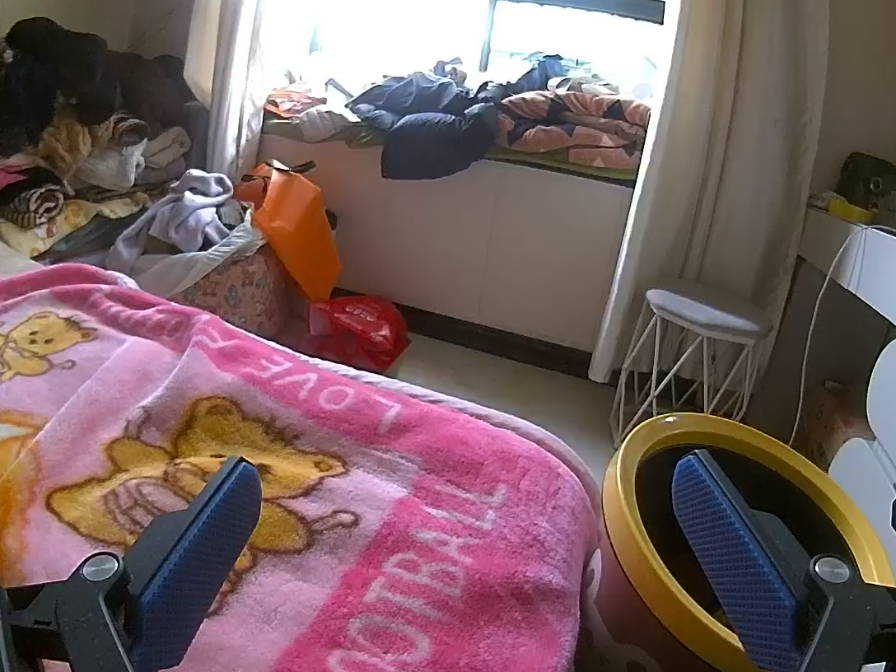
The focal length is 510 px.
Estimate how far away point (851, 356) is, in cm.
122.5
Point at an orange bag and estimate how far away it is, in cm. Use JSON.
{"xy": [293, 219], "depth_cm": 149.4}
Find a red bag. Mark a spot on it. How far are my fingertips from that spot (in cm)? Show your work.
Where the fingertips would meet: at (459, 457), depth: about 13.1 cm
Red bag: at (357, 331), depth: about 156.4 cm
Forward = object depth - fingertip depth = 156.4 - 13.1 = 143.3 cm
Right of the fingertips: about -32.1 cm
Down from the fingertips: about -1.5 cm
Straight-line distance = sqrt(forward^2 + right^2 + down^2) = sqrt(143.3^2 + (-32.1)^2 + (-1.5)^2) = 146.9 cm
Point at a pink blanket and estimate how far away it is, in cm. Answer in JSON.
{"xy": [385, 646], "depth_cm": 23.2}
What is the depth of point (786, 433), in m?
1.376
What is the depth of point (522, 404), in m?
1.487
